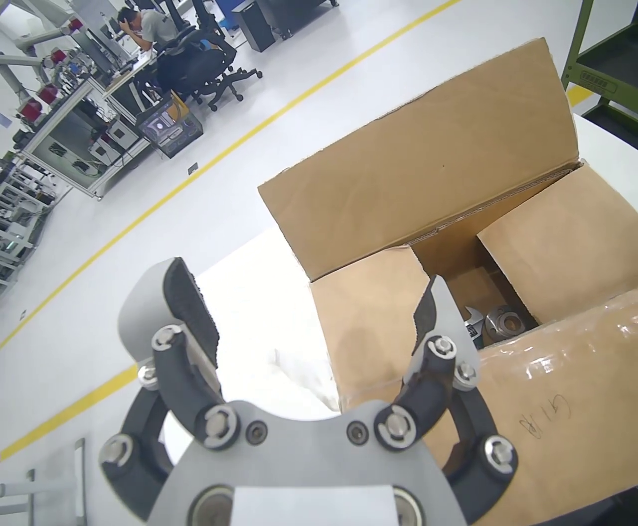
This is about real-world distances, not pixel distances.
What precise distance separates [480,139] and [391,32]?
247.3 cm

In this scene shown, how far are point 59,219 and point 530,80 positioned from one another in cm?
476.5

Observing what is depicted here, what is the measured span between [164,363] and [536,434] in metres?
0.235

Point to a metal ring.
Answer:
(503, 323)

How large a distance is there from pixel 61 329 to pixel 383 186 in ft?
9.453

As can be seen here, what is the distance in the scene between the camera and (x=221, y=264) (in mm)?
591

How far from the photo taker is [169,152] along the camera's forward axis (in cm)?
236.4

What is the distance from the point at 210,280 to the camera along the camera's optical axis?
22.97 inches

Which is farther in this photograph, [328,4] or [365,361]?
[328,4]

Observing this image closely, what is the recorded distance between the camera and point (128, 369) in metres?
1.406

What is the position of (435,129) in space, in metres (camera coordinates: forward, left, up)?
(0.226, -0.122, 0.132)

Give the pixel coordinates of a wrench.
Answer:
(472,327)

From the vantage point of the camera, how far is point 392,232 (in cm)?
26.1

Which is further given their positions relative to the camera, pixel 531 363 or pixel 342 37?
pixel 342 37

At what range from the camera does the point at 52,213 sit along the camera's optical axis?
3413 mm

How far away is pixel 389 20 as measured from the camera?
1941mm

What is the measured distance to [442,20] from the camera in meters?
1.667

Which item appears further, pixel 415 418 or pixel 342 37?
pixel 342 37

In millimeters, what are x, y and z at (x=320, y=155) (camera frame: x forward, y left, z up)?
(246, -10, 113)
